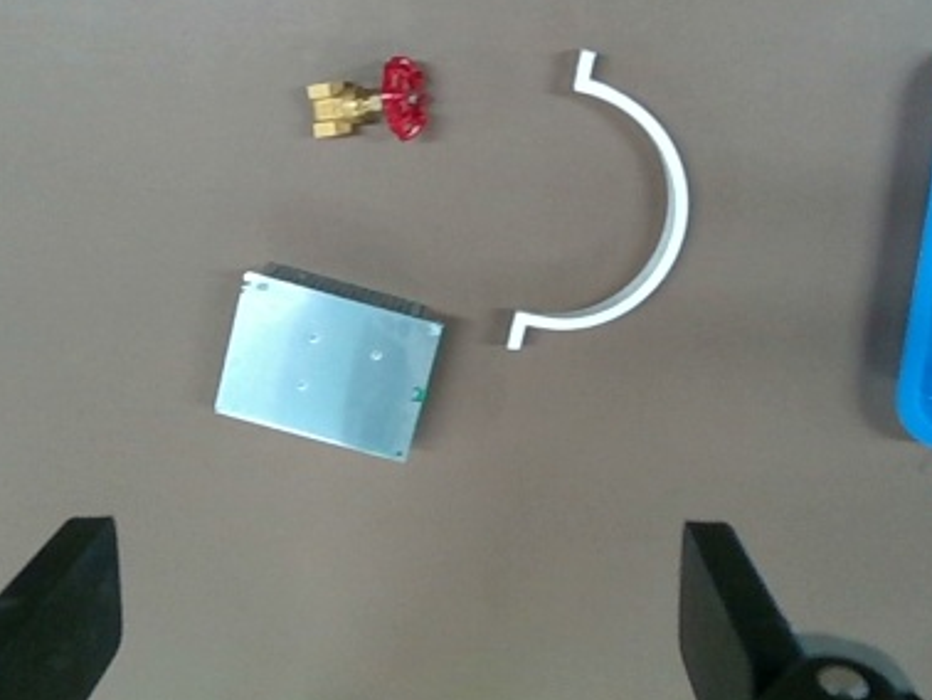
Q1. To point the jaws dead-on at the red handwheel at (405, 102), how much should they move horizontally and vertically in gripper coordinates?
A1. left 0.9 inches / up 3.6 inches

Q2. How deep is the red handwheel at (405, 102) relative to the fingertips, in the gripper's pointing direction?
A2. about 16.7 inches

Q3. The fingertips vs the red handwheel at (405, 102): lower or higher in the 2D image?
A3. lower

